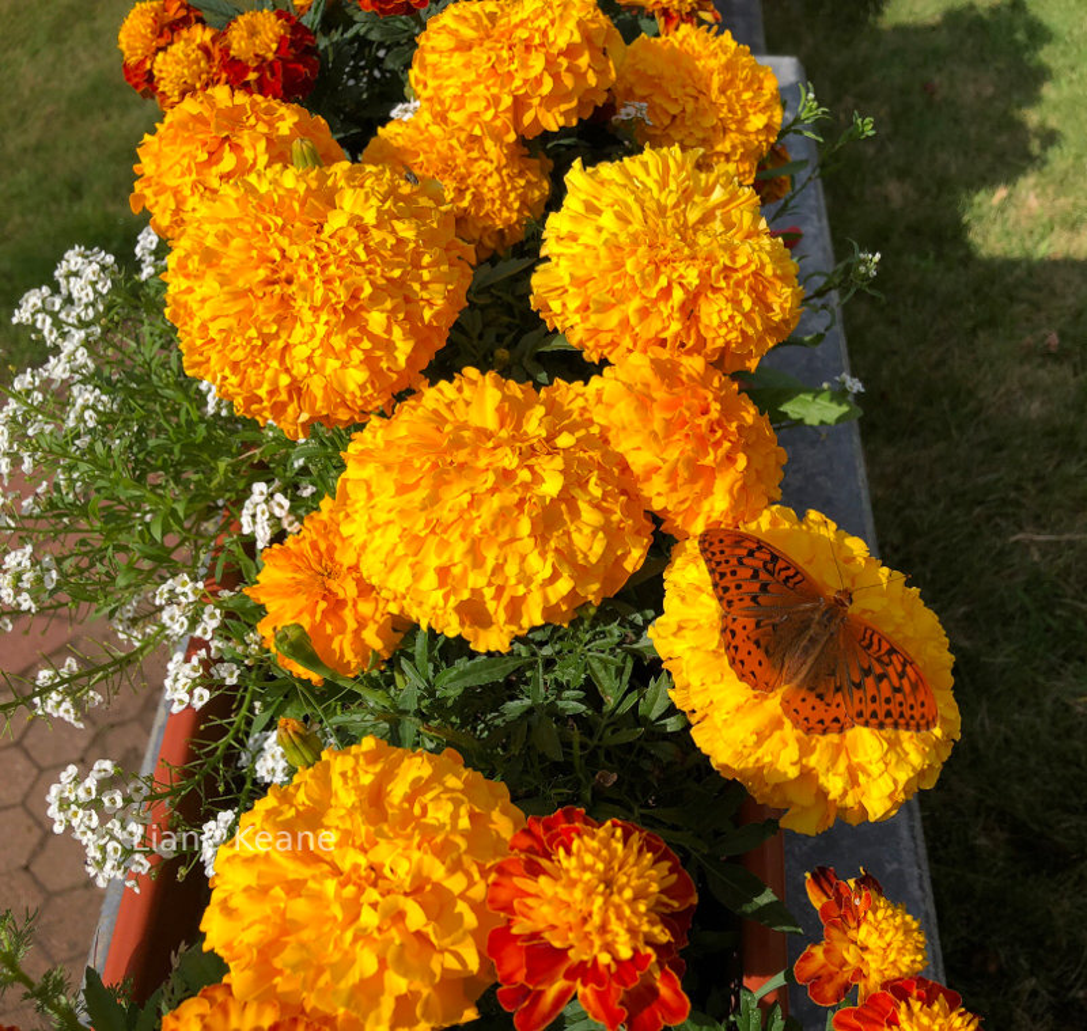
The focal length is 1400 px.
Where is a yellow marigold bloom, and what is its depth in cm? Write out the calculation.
Position in the image: (761, 716)
Opposite edges: (696, 539), (894, 811)
Apparent span = √((894 − 696)² + (811 − 539)²) = 336 px
True span ≈ 8.4 cm
Depth = focal length × true span / apparent span = 1400 × 8.4 / 336 = 35.0 cm
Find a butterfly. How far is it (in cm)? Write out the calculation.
Position in the image: (810, 644)
Opposite edges: (699, 549), (930, 728)
Apparent span = √((930 − 699)² + (728 − 549)²) = 292 px
True span ≈ 7.0 cm
Depth = focal length × true span / apparent span = 1400 × 7.0 / 292 = 33.6 cm
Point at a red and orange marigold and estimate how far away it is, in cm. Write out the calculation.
Position in the image: (858, 939)
Opposite edges: (855, 878), (862, 1001)
Apparent span = √((862 − 855)² + (1001 − 878)²) = 123 px
True span ≈ 2.9 cm
Depth = focal length × true span / apparent span = 1400 × 2.9 / 123 = 33.0 cm
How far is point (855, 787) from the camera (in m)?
0.347
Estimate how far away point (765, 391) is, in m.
0.449
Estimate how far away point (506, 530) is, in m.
0.331
